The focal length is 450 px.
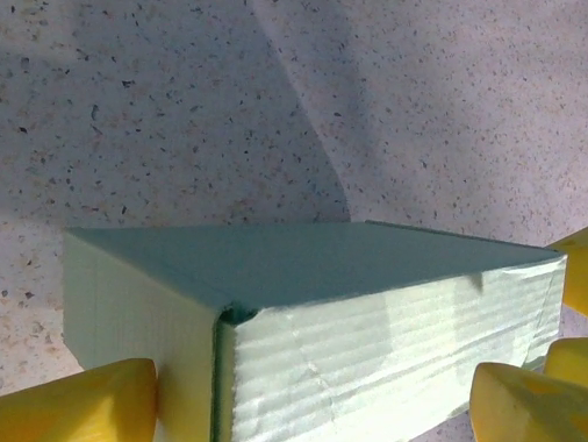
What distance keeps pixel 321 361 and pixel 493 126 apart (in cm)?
29.3

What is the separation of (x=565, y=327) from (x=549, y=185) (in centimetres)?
11.7

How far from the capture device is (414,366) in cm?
10.8

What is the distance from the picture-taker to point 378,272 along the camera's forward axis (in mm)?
116

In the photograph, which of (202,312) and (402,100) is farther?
(402,100)

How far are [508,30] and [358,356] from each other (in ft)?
1.13

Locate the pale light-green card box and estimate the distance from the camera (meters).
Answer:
(379, 361), 0.099 meters

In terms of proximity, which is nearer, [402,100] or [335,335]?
[335,335]

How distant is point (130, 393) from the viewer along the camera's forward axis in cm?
8.1

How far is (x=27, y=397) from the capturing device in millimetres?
74

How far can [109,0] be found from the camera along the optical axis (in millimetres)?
189

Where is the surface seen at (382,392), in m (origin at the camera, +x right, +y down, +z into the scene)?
(0.020, 0.039, 0.101)

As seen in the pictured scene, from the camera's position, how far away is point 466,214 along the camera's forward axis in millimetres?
302

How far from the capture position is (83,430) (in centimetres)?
6.6

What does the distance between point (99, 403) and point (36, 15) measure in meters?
0.16

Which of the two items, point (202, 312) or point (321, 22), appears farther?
point (321, 22)

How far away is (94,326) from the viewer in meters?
0.13

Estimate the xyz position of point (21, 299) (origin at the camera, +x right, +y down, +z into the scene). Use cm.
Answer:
(-9.8, 2.8, 16.5)
